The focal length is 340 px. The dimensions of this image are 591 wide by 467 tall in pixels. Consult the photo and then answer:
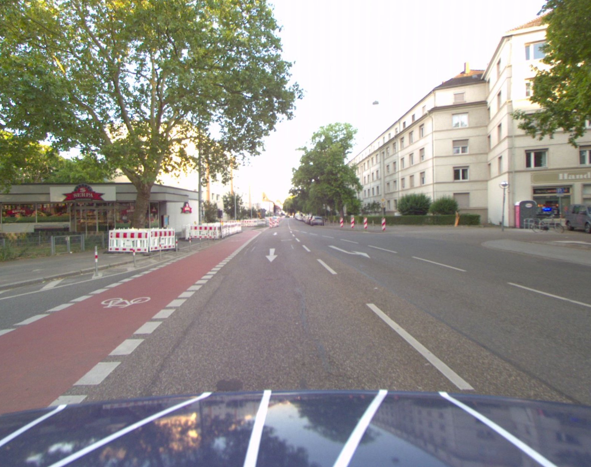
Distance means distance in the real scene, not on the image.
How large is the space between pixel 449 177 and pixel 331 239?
24665 millimetres

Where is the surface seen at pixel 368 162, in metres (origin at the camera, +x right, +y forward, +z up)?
(15.20, 73.72, 15.17)

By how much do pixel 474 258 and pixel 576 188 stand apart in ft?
77.3

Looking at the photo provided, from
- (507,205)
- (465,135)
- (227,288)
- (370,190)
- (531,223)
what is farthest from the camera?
(370,190)

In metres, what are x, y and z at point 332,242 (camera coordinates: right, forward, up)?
(1.99, 19.64, -0.49)

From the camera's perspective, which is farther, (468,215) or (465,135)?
(465,135)

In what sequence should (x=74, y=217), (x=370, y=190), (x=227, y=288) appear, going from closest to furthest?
(x=227, y=288) → (x=74, y=217) → (x=370, y=190)

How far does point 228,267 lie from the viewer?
1156cm

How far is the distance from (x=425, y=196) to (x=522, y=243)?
71.8 ft

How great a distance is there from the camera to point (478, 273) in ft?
32.2

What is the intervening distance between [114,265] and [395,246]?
12.3 m

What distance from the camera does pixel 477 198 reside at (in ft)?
130

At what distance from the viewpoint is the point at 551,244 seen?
1621 cm

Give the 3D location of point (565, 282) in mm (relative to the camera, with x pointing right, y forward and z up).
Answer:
(6345, 8740, -1132)

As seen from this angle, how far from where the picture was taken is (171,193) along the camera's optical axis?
29097mm

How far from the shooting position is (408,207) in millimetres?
38341

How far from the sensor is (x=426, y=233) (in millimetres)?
25780

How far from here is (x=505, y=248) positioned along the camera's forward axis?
619 inches

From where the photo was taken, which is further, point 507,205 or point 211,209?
point 211,209

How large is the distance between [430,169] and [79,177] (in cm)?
4479

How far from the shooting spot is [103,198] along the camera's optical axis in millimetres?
22812

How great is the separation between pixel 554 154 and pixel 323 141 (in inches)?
1375

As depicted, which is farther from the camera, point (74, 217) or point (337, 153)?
point (337, 153)
